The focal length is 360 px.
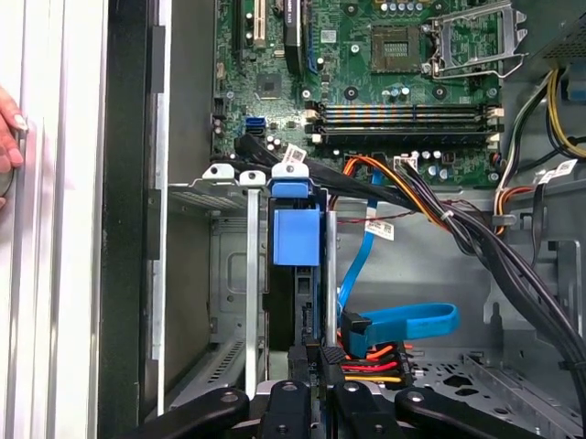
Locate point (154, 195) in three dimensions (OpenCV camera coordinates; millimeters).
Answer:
(-63, -14, 166)

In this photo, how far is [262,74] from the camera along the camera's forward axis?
12.71 inches

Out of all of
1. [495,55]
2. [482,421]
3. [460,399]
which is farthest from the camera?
[495,55]

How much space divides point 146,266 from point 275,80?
0.223m

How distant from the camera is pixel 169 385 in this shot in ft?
0.682

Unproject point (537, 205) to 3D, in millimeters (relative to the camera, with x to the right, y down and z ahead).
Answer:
(166, -13, 242)

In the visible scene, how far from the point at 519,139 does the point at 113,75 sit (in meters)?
0.309

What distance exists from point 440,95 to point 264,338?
259mm

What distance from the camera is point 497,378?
0.899 ft

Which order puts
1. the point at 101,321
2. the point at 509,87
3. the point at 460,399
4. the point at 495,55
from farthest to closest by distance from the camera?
1. the point at 509,87
2. the point at 495,55
3. the point at 460,399
4. the point at 101,321

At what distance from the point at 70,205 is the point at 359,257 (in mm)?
280

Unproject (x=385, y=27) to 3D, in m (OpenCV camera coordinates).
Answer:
(0.083, -0.174, 0.317)

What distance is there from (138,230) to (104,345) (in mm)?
53

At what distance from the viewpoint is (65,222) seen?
1.143 ft

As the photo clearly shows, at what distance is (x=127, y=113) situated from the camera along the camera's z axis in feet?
0.532

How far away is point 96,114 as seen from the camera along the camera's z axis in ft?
1.151

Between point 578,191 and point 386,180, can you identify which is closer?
point 578,191

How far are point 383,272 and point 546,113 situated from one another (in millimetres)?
185

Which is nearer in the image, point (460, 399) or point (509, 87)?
point (460, 399)

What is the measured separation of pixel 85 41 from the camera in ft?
1.163

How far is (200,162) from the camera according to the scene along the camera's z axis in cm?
27.8

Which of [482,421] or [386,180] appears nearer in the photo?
[482,421]

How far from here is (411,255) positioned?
0.328 metres
